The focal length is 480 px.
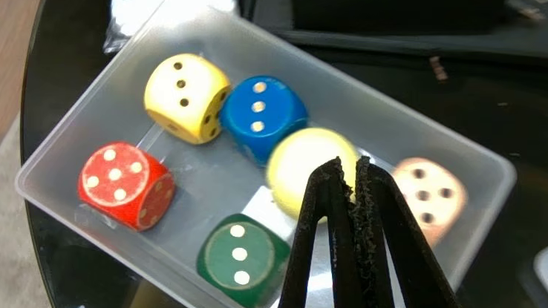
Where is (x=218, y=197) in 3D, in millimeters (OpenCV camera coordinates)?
(-42, 33, 375)

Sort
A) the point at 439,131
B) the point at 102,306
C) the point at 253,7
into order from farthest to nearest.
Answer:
the point at 253,7
the point at 102,306
the point at 439,131

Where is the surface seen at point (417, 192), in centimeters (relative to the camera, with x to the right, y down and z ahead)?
(9.3, 2.4, 30.6)

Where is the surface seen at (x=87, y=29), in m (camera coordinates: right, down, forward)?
(-0.164, -0.110, 0.447)

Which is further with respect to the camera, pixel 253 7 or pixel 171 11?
pixel 253 7

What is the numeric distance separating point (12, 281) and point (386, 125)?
2.361 ft

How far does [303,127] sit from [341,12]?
0.338 ft

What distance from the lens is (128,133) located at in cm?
38.0

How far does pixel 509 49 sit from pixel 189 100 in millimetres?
254

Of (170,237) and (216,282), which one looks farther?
(170,237)

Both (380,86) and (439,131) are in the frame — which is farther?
(380,86)

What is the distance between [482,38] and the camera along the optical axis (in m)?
0.396

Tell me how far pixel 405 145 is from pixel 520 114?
0.122 metres

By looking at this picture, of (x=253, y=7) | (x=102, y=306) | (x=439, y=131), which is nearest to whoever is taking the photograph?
(x=439, y=131)

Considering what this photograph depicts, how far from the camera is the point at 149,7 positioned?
405 mm

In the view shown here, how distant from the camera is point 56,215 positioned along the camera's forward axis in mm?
310

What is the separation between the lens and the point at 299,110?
0.345m

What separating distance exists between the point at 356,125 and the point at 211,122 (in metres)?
0.107

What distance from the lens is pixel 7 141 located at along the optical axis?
896 millimetres

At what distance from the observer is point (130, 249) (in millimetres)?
323

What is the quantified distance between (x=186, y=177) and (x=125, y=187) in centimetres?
6.3

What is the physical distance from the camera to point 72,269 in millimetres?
367

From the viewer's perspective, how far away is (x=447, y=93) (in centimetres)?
39.0
